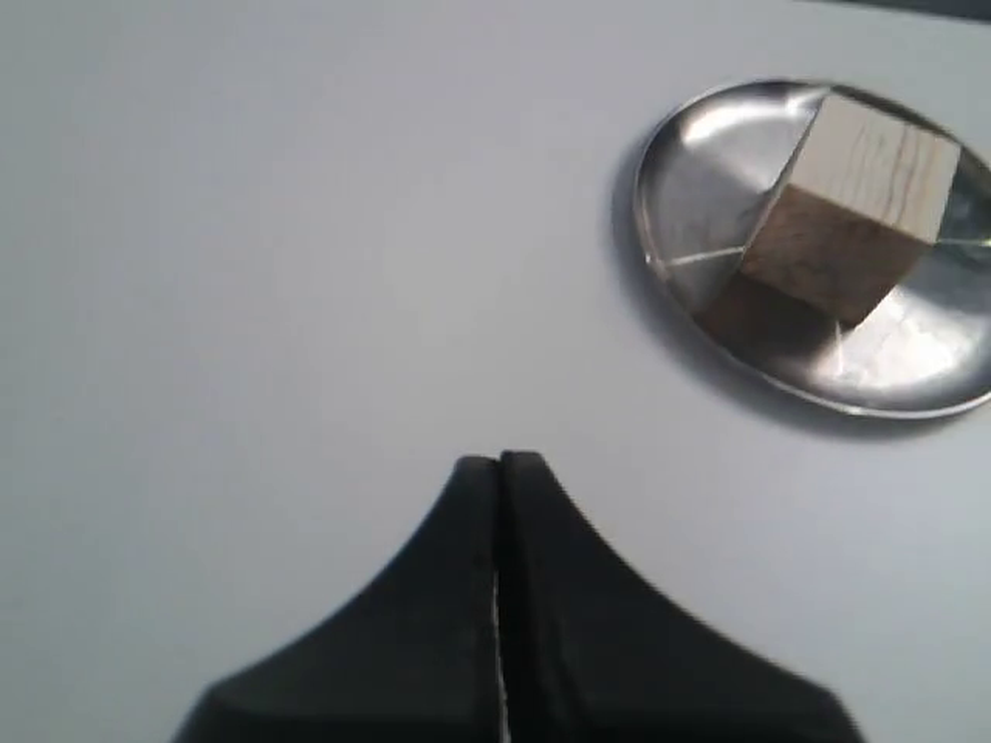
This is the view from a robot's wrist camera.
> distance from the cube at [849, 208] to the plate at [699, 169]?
The distance is about 0.124 metres.
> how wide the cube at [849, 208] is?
0.080 metres wide.
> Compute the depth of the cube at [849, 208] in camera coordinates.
Around 0.401 metres.
